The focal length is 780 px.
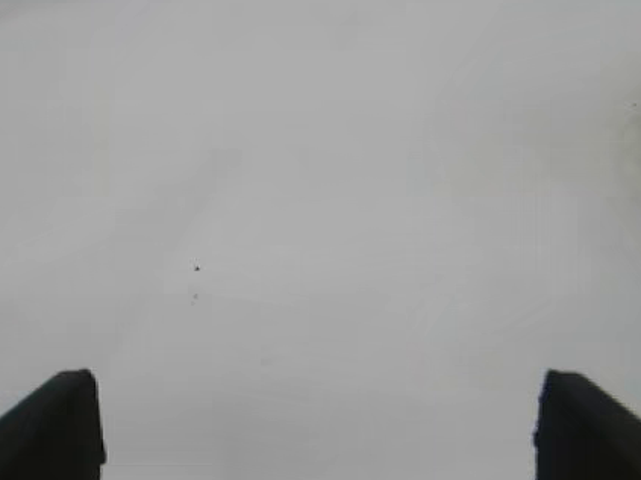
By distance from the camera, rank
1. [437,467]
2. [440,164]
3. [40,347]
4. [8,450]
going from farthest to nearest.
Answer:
[440,164] > [40,347] > [437,467] > [8,450]

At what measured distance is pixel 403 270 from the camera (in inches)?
17.10

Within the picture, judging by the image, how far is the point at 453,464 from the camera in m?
0.360

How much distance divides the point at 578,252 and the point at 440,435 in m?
0.137

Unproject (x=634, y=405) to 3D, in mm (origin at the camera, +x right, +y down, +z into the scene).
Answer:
(147, 78, 370)

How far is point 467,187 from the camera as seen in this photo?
47.0 cm

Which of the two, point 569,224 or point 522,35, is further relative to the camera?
point 522,35

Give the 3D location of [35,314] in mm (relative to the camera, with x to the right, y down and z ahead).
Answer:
(-157, 41, 433)

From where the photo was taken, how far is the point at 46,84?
0.558 m

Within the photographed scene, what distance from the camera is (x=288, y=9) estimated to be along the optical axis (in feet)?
1.941

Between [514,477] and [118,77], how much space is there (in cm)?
37.9

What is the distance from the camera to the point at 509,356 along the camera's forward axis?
15.50 inches

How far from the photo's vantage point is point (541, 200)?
0.459 m

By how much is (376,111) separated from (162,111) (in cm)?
14.4

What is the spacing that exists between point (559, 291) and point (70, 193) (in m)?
0.297

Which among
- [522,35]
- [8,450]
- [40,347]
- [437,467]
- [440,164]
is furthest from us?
[522,35]

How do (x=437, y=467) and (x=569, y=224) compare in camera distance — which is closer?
(x=437, y=467)

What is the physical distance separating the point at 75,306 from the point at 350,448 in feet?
0.575

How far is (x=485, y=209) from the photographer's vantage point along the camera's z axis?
0.458 meters

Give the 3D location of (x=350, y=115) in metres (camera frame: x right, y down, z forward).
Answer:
(0.020, -0.082, 0.517)

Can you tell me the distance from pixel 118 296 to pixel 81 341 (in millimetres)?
33

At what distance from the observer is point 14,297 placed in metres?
0.441
